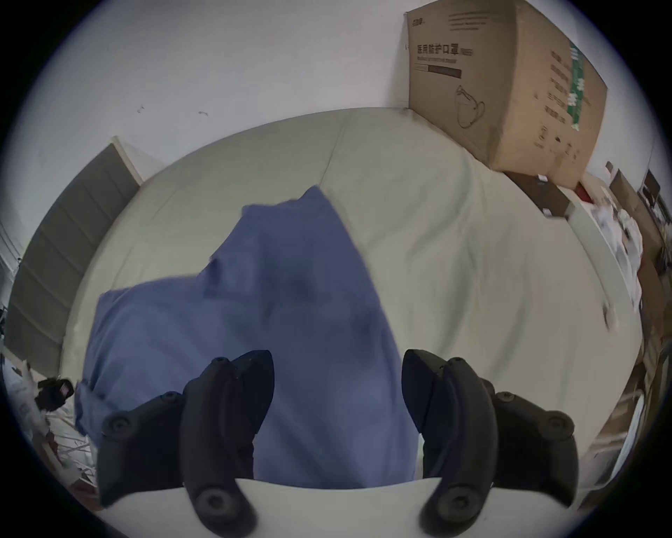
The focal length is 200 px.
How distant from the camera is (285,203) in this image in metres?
0.295

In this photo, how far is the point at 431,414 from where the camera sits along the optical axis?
0.210 feet

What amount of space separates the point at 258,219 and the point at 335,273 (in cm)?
14.6

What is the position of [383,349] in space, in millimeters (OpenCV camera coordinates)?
(43, 73, 169)

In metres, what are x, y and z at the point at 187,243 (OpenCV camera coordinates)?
(-0.263, -0.045, 0.287)

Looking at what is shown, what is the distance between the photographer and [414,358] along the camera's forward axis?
9.4cm

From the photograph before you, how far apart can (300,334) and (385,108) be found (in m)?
0.911

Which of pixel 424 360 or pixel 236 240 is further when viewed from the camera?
pixel 236 240

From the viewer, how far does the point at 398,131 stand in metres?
0.454

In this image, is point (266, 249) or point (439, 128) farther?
point (439, 128)

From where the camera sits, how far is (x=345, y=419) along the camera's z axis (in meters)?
0.139

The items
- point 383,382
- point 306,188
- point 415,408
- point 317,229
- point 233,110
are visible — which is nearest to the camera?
point 415,408

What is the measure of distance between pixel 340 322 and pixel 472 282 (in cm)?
15.8

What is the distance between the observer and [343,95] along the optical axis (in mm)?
628

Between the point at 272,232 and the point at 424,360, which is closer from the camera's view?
the point at 424,360

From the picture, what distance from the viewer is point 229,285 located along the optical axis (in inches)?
8.60

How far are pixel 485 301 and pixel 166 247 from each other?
0.517 meters

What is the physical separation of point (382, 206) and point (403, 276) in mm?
119

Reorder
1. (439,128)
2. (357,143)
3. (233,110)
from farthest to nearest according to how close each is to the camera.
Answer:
(233,110)
(439,128)
(357,143)

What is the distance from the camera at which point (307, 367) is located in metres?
0.167

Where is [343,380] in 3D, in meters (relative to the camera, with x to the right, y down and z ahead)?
(0.007, 0.098, 0.158)

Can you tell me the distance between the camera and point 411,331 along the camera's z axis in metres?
0.176

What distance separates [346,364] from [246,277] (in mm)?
147
